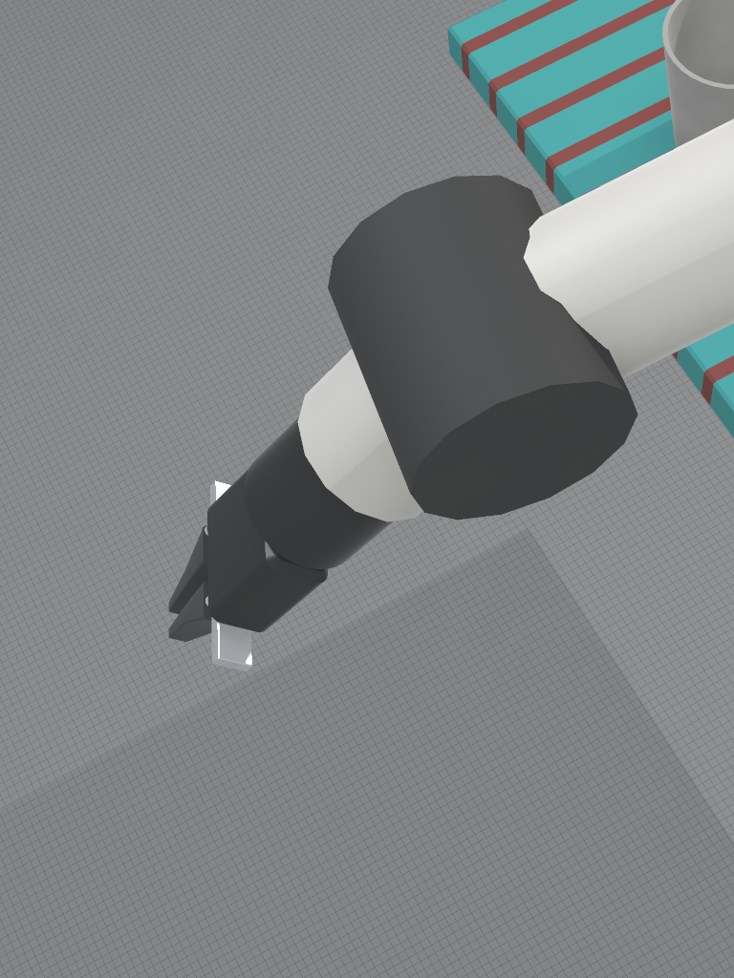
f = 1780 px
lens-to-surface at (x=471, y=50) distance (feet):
3.9
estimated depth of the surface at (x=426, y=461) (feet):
1.9
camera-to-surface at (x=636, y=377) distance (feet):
6.6
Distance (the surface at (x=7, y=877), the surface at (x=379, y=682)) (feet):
1.4
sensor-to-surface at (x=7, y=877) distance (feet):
6.0
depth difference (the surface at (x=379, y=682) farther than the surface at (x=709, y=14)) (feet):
2.6
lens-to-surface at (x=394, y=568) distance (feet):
6.4
